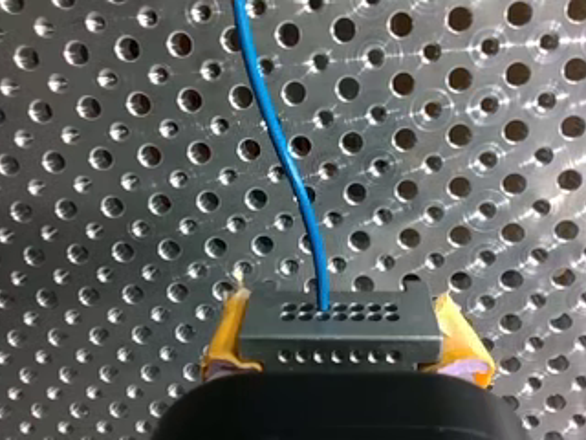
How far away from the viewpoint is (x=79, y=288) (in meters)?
0.250

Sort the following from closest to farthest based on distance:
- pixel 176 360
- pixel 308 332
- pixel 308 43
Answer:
pixel 308 332
pixel 308 43
pixel 176 360

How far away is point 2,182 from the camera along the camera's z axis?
9.35 inches

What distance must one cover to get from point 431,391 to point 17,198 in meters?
0.208

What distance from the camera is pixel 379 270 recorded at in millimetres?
226

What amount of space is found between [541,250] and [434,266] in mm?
42

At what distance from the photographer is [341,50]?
20.0 centimetres

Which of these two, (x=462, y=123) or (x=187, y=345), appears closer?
(x=462, y=123)

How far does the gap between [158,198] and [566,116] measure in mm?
162

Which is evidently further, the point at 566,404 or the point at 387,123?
the point at 566,404

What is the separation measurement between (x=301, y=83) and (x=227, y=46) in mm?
30

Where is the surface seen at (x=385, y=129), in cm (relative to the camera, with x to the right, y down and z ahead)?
(3.5, -3.4, 20.7)

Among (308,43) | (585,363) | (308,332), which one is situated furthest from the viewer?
(585,363)

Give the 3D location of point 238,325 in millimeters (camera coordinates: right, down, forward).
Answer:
(-13, 25, 133)

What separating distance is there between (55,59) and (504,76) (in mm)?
166

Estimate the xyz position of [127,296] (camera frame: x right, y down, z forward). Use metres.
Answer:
(-0.073, 0.034, 0.249)

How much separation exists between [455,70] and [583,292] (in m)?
0.103

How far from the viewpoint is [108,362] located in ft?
0.855

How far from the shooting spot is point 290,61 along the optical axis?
20.4cm

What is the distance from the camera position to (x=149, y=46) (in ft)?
0.689

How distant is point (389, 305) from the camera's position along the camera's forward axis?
0.128m

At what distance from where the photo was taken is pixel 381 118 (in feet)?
0.682

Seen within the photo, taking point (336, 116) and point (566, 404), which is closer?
point (336, 116)
